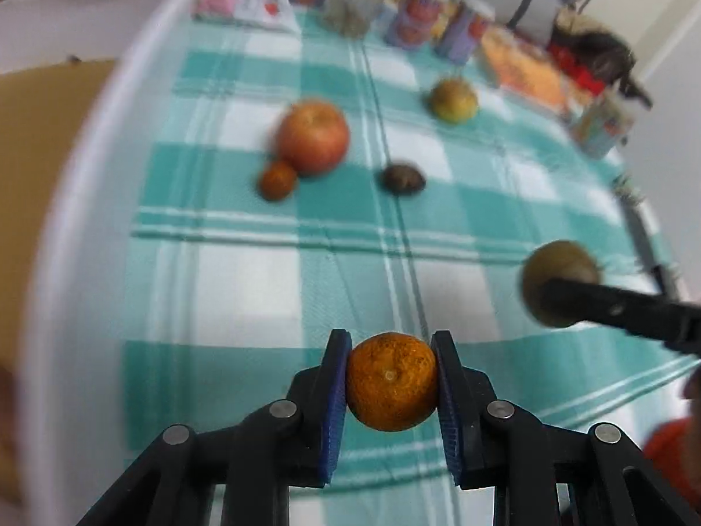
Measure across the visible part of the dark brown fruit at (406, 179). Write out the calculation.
Real span ≈ 4.6 cm
Endpoints: (376, 179), (426, 179)
Span in pixels = 426 − 376 = 50 px
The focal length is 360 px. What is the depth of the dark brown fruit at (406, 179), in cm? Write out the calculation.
Depth = focal length × real span / span in pixels = 360 × 4.6 / 50 = 33.1 cm
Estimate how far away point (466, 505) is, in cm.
20.3
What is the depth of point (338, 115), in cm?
28.2
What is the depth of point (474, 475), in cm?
6.4
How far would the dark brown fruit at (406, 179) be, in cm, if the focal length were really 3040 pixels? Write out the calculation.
Depth = focal length × real span / span in pixels = 3040 × 4.6 / 50 = 279.7 cm
